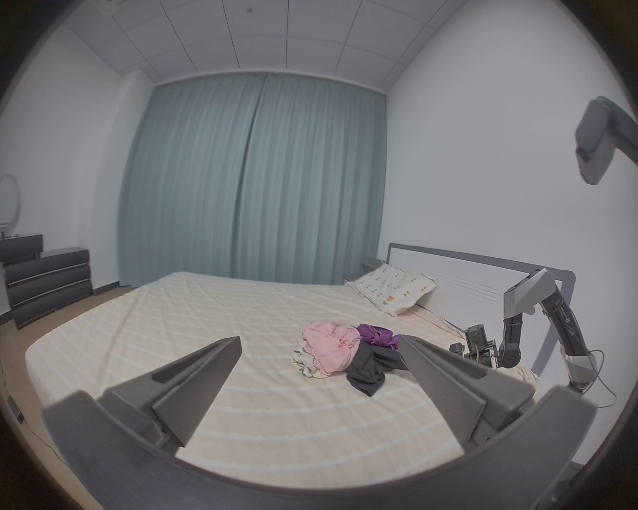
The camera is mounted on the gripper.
The surface at (457, 243) sits 0.89 metres from the camera.
The estimated distance from the surface at (375, 136) to the surface at (258, 190) is 1.54 metres.
Measured point to point, the surface at (393, 373) and the surface at (457, 243) are 0.86 metres apart.
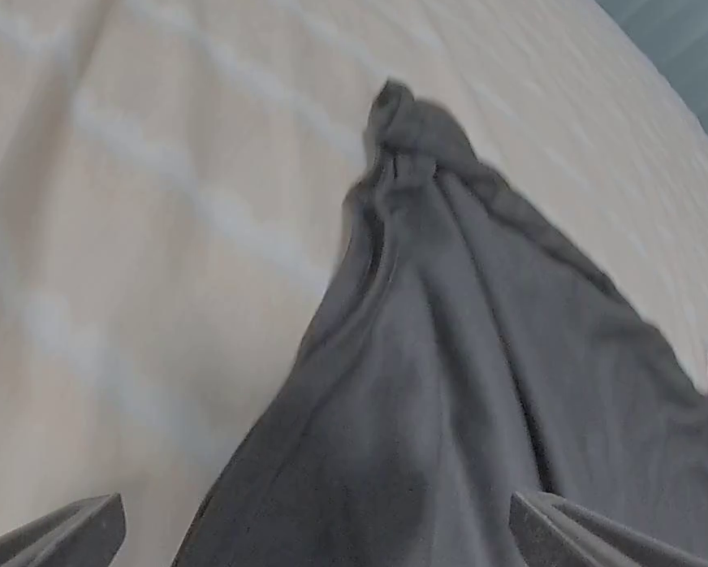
The surface at (328, 113) sits 0.21 metres from the camera.
The estimated distance from the surface at (328, 113) to the surface at (623, 514) is 0.28 metres.
Measured point to point, the surface at (597, 376) and the surface at (626, 258) are 0.15 metres apart.
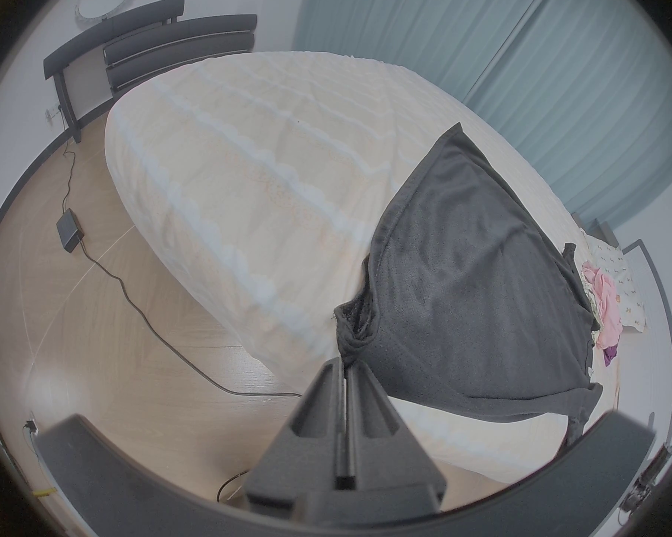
The surface at (384, 170) sits 0.18 metres from the camera.
The estimated distance from the surface at (453, 152) to the surface at (465, 422) is 0.34 metres.
Measured point to point, the surface at (247, 226) and the surface at (384, 363) are 0.12 metres apart.
